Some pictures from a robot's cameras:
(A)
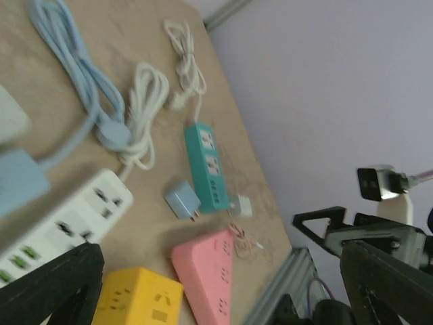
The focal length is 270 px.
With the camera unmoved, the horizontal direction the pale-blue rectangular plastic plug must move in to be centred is right.
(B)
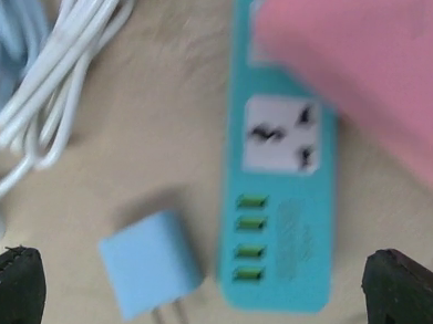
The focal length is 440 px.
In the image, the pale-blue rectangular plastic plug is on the left.
